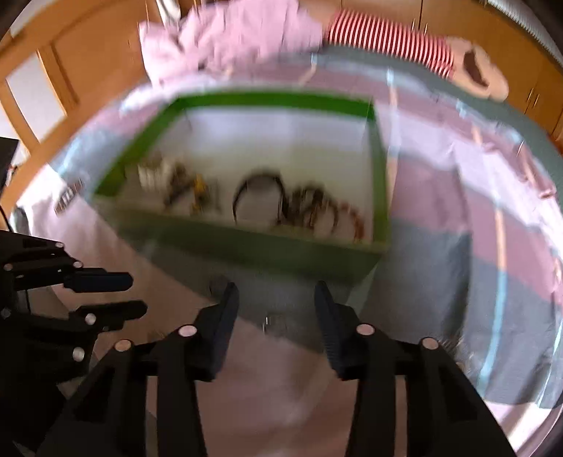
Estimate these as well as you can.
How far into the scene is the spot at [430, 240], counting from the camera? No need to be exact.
roughly 0.20 m
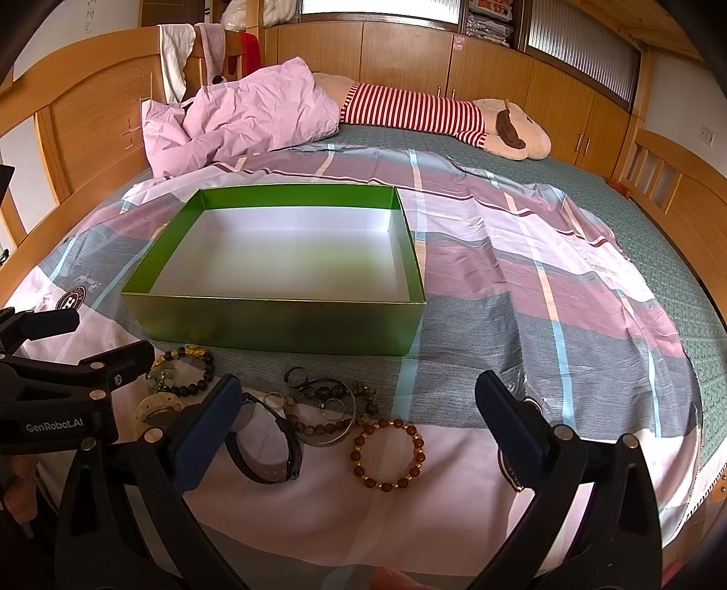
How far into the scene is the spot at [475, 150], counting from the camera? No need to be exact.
roughly 0.80 m
